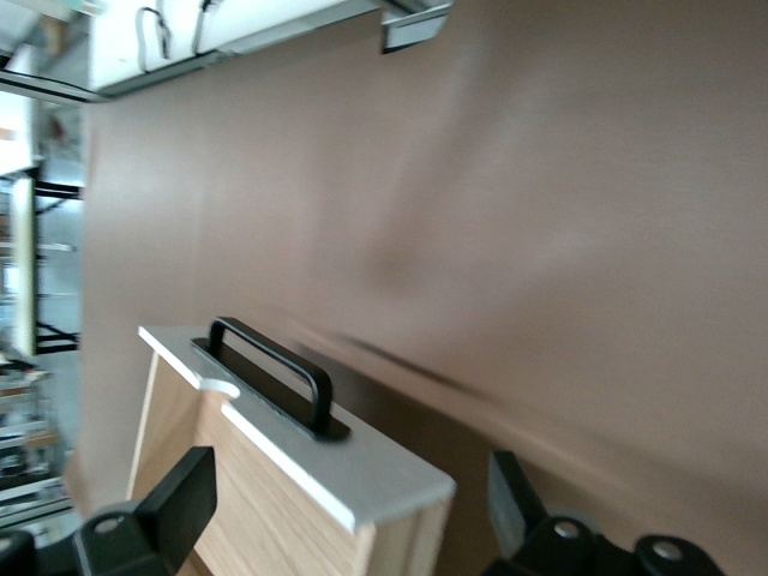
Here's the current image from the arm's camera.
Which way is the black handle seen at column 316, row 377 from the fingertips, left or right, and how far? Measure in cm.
3.3 cm left

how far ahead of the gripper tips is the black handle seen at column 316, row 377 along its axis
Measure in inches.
About 5.1 in

